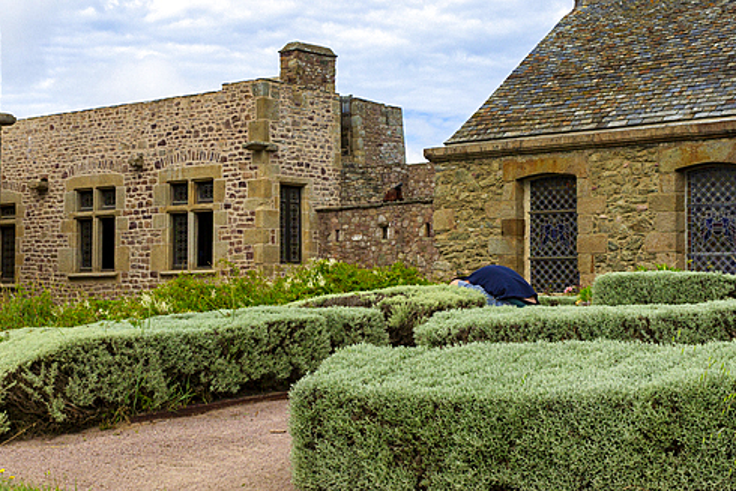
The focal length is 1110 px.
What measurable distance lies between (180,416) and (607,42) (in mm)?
12813

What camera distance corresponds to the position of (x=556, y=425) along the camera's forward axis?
5.50 meters

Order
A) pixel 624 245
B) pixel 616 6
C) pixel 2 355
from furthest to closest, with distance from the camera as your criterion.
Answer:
pixel 616 6, pixel 624 245, pixel 2 355

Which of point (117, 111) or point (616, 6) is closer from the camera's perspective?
point (616, 6)

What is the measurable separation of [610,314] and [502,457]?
10.00 ft

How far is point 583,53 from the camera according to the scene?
19410 mm

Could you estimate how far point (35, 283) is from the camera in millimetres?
25901

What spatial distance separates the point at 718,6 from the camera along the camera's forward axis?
1864cm

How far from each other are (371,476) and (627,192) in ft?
38.0

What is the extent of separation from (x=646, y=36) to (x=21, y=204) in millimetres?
15181

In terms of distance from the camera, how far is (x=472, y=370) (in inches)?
255

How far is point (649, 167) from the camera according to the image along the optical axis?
16415 millimetres

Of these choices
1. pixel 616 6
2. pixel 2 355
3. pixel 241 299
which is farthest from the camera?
pixel 616 6

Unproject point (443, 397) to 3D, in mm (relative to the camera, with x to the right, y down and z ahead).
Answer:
(381, 762, 5704)

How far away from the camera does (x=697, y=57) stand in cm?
1761

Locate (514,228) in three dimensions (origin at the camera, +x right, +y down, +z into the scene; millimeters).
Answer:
(2327, -272, 17858)

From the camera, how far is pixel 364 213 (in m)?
22.1

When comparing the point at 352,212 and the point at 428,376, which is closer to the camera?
the point at 428,376

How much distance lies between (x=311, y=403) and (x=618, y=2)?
15965mm

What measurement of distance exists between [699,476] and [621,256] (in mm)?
11628

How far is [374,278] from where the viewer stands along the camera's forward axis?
629 inches

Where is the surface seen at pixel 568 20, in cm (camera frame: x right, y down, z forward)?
(374, -421, 2070)

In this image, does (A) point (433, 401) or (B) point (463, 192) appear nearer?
(A) point (433, 401)
